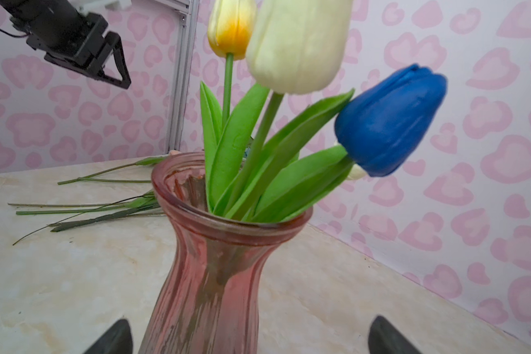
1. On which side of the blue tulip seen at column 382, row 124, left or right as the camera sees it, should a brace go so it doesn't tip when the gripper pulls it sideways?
left
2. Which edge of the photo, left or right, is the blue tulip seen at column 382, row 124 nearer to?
right
